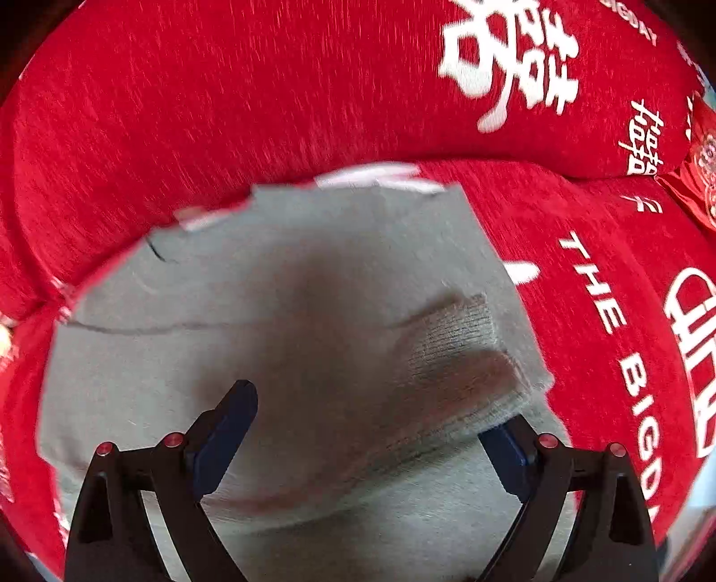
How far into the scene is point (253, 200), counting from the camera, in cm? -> About 23 cm.
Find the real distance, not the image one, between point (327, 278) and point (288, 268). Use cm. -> That's roughly 3 cm.
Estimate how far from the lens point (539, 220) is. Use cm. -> Depth: 21 cm.
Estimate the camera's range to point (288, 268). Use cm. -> About 18 cm from the camera.
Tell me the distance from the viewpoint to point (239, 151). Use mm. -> About 192 mm.
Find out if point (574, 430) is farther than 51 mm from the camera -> yep
